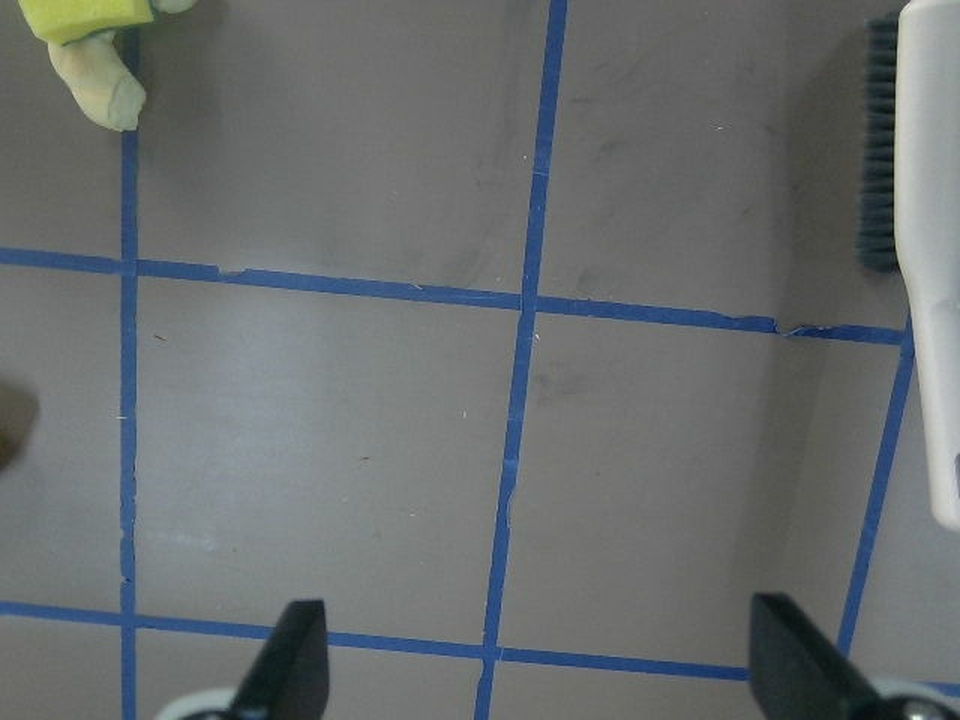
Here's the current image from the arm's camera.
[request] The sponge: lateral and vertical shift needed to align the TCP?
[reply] Shift 0.229 m left and 0.209 m up.
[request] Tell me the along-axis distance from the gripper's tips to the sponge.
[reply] Something like 0.209 m.
